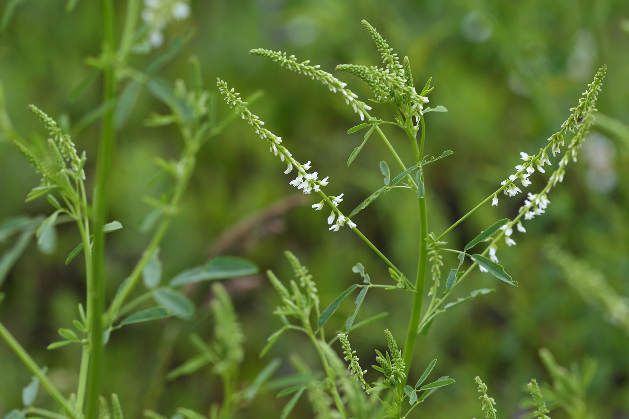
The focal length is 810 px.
Question: Checking: how far is the slender stem at 420,269 from my camera right now? Measure in millimeters. Return JSON.
Answer: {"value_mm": 254}

Question: How wide is the green leaflet at 215,271 from the gripper's point of view? Measure in millimeters. Return JSON.
Answer: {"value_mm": 7}

Question: What would the leaf blade at 334,306 measure tip to tip? Measure in millimeters. Return JSON.
Answer: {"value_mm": 19}

Question: Please, the length of the raceme of white flowers at 543,159? Measure in millimeters. Return JSON.
Answer: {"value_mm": 74}

Question: Which has the bigger maximum extent, the green leaflet at 215,271 or the flower cluster at 287,158? Return JSON.
Answer: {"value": "flower cluster"}

